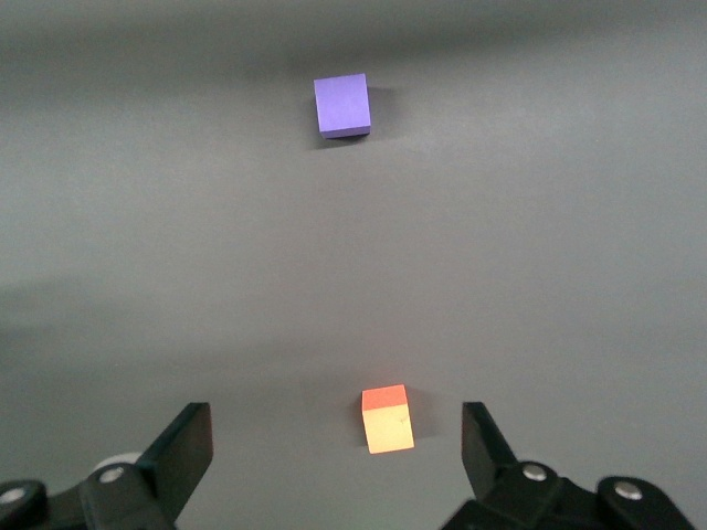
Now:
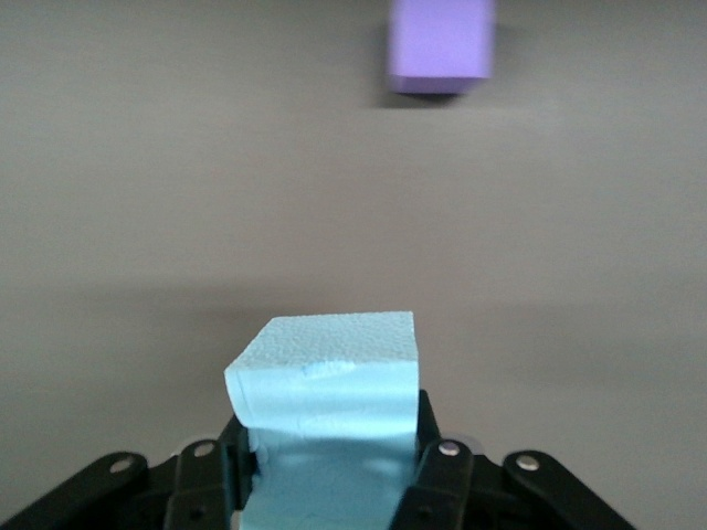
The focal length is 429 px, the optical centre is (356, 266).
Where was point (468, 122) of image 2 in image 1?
[375, 150]
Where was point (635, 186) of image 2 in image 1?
[491, 176]
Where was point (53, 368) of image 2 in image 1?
[126, 347]
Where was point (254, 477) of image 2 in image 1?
moved
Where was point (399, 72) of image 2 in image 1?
[321, 129]
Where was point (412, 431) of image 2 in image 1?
moved
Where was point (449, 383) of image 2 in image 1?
[391, 325]
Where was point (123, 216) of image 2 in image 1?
[163, 239]
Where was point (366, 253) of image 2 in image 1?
[322, 243]
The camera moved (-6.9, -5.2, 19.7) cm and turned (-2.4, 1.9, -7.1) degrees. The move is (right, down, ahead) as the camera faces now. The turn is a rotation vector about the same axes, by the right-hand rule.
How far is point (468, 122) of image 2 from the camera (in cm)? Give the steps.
Match in image 1: (375, 150)
Lens distortion: small
Without the rotation = (375, 150) rotated by (2.4, -1.9, 7.1) degrees = (376, 133)
Parallax in x = 376 − 468 = -92 px
Pixels from centre = 376 − 356 = 20 px
Depth = (focal length × move right − pixels from centre × move ahead) ÷ parallax = (429 × (-6.9) − 20 × 19.7) ÷ (-92) = (-2960.1 − 394) ÷ (-92) = -3354.1 ÷ (-92) = 36.5 cm
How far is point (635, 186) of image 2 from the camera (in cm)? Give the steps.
Match in image 1: (491, 176)
Lens distortion: small
Without the rotation = (491, 176) rotated by (2.4, -1.9, 7.1) degrees = (488, 175)
Parallax in x = 488 − 635 = -147 px
Pixels from centre = 488 − 356 = 132 px
Depth = (focal length × move right − pixels from centre × move ahead) ÷ parallax = (429 × (-6.9) − 132 × 19.7) ÷ (-147) = (-2960.1 − 2600.4) ÷ (-147) = -5560.5 ÷ (-147) = 37.8 cm
